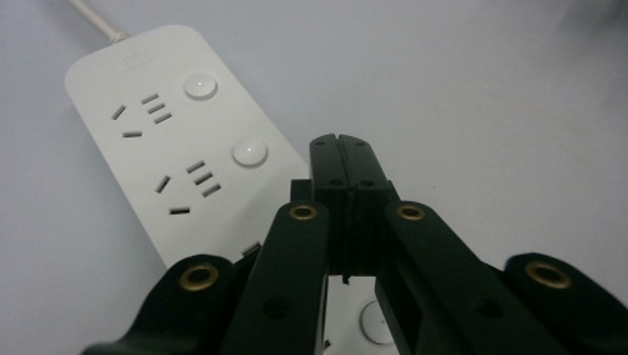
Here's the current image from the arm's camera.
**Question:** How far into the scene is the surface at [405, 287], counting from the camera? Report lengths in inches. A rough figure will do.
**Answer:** 3 inches

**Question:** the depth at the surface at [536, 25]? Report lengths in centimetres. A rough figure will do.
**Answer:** 25 centimetres

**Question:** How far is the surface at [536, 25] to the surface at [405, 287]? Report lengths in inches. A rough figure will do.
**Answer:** 11 inches

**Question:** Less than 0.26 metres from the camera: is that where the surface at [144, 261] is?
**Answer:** yes

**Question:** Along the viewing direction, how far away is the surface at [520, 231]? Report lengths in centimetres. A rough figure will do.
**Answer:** 17 centimetres

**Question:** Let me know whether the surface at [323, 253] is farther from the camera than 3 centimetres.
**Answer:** yes

